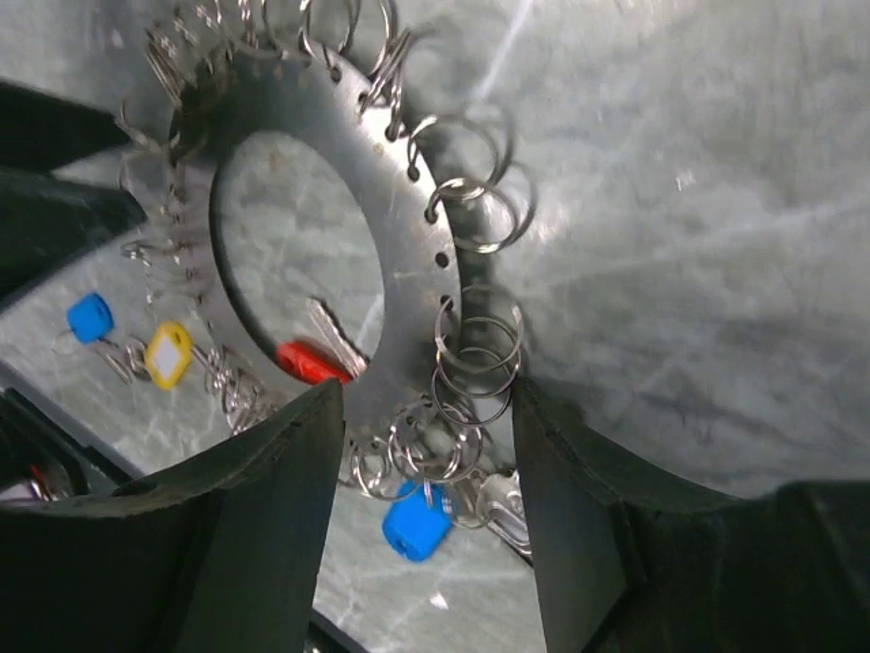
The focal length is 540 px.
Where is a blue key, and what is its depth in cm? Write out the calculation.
Location: (415, 527)
Edges: (400, 502), (440, 542)
Size in pixels = √((440 − 400)² + (542 − 502)²) = 57 px
Physical size ≈ 2.0 cm
Depth = focal length × physical size / size in pixels = 540 × 2.0 / 57 = 18.9 cm
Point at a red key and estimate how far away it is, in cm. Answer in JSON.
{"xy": [301, 359], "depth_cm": 19.7}
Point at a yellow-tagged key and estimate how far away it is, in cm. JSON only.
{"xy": [167, 357], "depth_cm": 25.6}
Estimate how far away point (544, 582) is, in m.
0.104
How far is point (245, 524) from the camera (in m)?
0.078
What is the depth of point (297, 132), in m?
0.160
